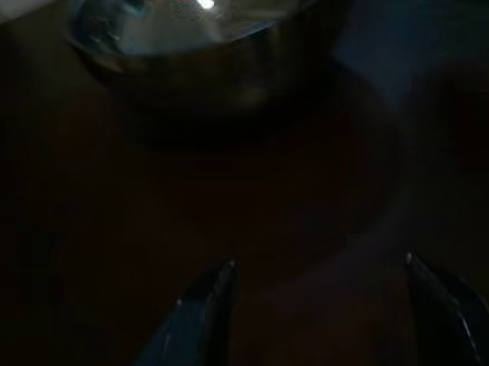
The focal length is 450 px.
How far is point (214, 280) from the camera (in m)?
0.096
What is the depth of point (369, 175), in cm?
21.7
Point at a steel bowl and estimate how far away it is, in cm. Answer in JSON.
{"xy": [179, 60], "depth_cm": 20.5}
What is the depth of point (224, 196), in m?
0.229
